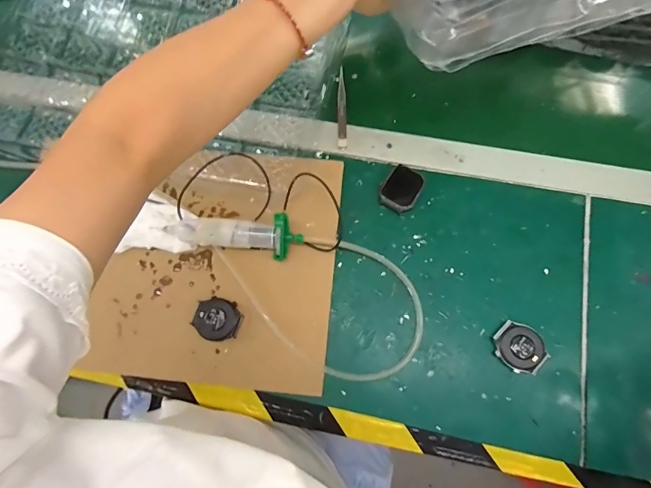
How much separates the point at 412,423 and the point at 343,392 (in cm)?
7.4

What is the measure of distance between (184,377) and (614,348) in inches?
17.46

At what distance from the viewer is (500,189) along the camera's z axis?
0.431 m

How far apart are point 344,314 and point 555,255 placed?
9.44 inches

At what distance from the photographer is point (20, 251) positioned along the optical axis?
0.172m

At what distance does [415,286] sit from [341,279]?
81 millimetres

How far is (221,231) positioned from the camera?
0.395 m

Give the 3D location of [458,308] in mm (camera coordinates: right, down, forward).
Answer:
(143, 69, 400)

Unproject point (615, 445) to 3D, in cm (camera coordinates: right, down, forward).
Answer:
(28.0, 19.4, 36.1)

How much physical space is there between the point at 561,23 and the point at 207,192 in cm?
36.7

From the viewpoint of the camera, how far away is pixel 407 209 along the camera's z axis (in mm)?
426

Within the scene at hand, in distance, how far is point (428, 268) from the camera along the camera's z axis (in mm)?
413

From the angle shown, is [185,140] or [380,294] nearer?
[185,140]

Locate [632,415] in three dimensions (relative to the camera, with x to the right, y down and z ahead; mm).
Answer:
(303, 169, 370)

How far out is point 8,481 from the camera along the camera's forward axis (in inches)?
5.46

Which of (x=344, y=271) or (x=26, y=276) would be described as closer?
(x=26, y=276)

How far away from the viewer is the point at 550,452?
0.362m

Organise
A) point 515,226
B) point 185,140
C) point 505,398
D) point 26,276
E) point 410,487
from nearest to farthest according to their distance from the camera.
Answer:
point 26,276
point 185,140
point 505,398
point 515,226
point 410,487

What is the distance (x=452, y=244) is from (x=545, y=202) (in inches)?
4.59

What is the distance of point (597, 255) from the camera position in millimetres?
409

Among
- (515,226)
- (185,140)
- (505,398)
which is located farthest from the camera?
(515,226)

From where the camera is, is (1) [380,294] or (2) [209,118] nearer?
(2) [209,118]

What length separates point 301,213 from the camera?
42.8 centimetres
